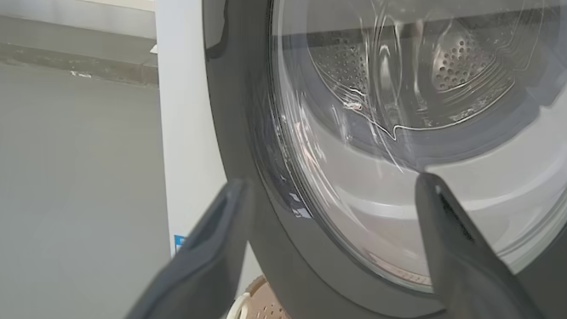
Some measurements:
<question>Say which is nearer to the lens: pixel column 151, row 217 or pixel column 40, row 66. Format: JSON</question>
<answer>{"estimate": "pixel column 151, row 217"}</answer>
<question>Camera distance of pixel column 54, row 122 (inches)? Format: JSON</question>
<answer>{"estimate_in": 44.2}</answer>
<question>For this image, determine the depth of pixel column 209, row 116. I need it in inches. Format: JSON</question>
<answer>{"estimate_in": 20.3}</answer>
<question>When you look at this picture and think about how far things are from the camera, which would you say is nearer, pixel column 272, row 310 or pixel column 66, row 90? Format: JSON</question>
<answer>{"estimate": "pixel column 272, row 310"}</answer>
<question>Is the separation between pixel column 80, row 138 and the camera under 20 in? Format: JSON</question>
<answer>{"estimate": false}</answer>
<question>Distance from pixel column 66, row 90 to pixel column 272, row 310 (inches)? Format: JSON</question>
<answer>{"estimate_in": 38.2}</answer>
